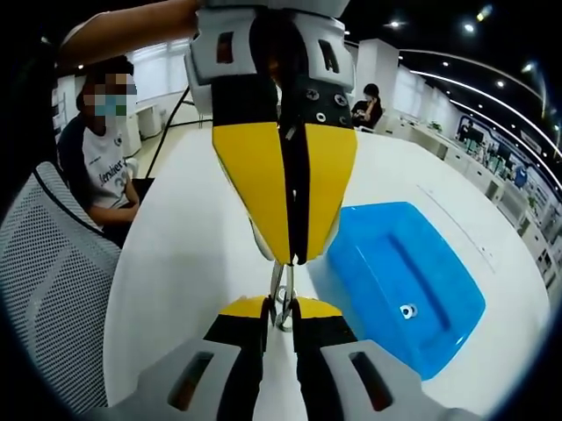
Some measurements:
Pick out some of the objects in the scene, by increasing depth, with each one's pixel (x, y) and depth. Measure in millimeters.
- blue plastic basin: [411, 295], 149 mm
- white cabinet: [149, 119], 2772 mm
- white cabinet: [388, 125], 3230 mm

